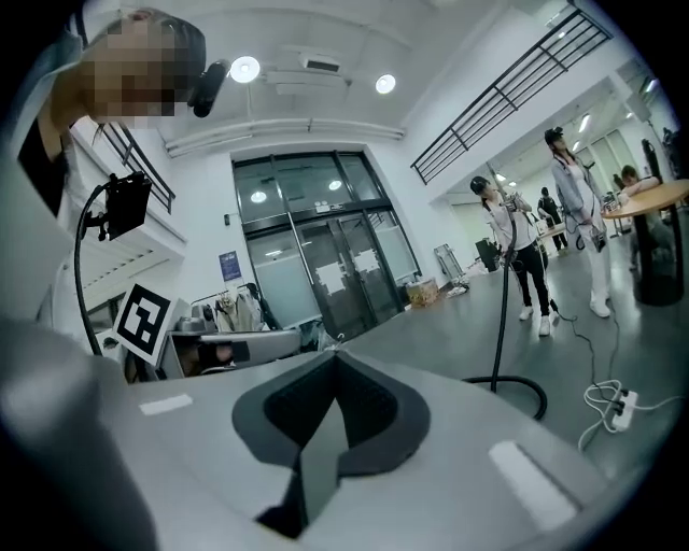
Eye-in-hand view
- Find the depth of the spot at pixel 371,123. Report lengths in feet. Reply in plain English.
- The estimated depth of the spot at pixel 371,123 from the camera is 12.4ft.
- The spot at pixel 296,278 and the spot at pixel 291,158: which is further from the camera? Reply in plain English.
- Of the spot at pixel 296,278 and the spot at pixel 291,158, the more distant from the viewpoint is the spot at pixel 291,158.
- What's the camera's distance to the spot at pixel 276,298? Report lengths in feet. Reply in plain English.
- The camera is separated from the spot at pixel 276,298 by 9.2ft.
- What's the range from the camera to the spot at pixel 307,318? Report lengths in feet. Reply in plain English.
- The estimated depth of the spot at pixel 307,318 from the camera is 9.6ft.
